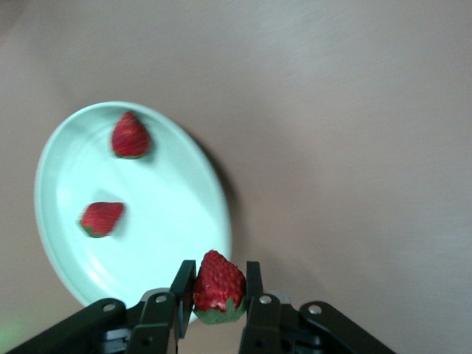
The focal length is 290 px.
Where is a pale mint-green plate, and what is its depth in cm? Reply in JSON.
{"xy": [170, 214], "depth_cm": 24.7}
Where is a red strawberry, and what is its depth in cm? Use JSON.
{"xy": [219, 286], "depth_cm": 14.1}
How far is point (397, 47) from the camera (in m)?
0.17
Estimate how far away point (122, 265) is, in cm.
27.5
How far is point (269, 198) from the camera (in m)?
0.22
